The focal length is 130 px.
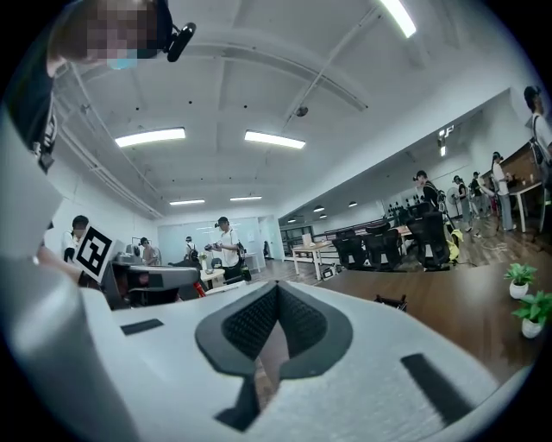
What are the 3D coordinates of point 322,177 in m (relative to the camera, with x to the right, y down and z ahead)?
(1.348, -1.175, 3.680)

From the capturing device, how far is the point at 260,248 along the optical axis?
18.675ft

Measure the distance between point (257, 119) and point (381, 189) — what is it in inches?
206.25

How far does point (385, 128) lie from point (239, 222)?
5.739 metres

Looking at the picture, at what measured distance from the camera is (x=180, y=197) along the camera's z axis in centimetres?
489.0

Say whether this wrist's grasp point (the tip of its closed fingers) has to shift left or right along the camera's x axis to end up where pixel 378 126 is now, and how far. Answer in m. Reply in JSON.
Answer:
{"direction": "right", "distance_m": 2.088}

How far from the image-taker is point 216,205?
5.402 meters

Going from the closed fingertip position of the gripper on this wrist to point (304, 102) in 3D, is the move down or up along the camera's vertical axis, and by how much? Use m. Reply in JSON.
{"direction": "up", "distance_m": 2.368}

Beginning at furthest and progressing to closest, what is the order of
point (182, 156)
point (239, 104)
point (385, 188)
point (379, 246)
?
point (385, 188)
point (182, 156)
point (239, 104)
point (379, 246)

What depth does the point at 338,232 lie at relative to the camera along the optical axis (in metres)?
2.130

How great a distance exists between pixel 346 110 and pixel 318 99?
2.589 ft

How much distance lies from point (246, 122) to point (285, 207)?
12.905 ft

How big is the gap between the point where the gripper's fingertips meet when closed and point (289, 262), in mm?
5682

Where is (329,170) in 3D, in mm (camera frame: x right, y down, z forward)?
(1484, -1298, 3390)

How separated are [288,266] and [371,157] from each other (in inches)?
167.43

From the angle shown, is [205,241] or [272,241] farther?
[272,241]

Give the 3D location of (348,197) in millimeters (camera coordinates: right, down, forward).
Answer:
(3125, -857, 5277)

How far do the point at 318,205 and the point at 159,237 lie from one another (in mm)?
6958

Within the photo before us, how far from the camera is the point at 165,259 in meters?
4.116

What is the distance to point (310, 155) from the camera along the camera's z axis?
3.930 m

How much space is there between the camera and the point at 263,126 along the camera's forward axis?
2718 millimetres

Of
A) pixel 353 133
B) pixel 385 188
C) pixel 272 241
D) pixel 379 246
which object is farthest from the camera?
pixel 272 241

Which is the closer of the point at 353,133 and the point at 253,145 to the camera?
the point at 353,133

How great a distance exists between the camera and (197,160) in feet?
10.935

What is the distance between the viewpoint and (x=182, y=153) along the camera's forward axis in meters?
2.879

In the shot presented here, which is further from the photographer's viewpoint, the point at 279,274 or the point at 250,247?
the point at 250,247

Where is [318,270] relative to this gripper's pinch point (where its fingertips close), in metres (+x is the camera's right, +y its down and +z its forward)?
(0.920, 1.129, 2.549)
